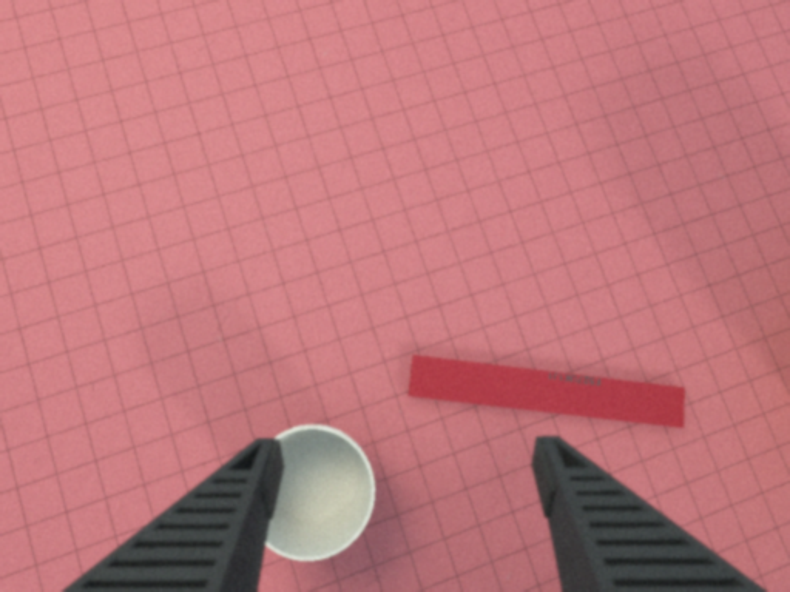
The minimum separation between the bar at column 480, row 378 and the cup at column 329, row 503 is 3.5 centimeters.
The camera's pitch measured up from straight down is 10 deg.
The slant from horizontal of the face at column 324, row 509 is 1 deg.
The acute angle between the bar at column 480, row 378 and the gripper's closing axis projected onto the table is 7 deg.
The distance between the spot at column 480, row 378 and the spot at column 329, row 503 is 9.0 centimeters.
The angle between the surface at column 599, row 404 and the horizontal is 0 deg.
